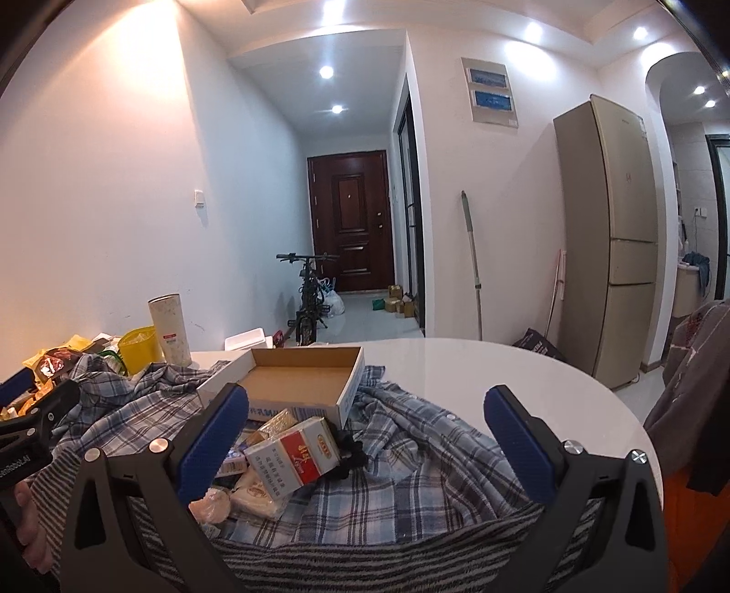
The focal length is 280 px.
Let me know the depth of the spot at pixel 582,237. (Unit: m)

1.29

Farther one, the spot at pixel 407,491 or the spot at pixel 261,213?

spot at pixel 261,213

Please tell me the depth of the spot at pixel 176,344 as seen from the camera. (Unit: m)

0.53

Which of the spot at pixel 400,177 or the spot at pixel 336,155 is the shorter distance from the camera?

spot at pixel 400,177

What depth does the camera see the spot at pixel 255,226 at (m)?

2.09

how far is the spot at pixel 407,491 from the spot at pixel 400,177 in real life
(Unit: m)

3.44

